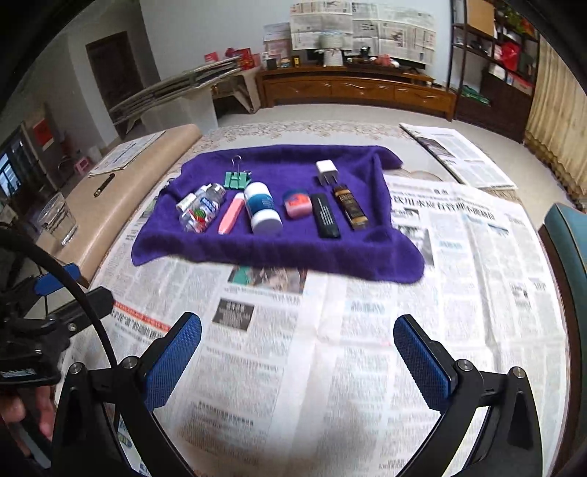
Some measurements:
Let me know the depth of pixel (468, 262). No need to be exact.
225 millimetres
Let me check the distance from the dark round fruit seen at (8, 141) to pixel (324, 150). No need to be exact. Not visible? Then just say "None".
None
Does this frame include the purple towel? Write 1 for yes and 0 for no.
1
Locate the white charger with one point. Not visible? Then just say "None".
(326, 171)
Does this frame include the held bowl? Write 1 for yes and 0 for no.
0
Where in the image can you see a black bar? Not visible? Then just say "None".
(325, 216)
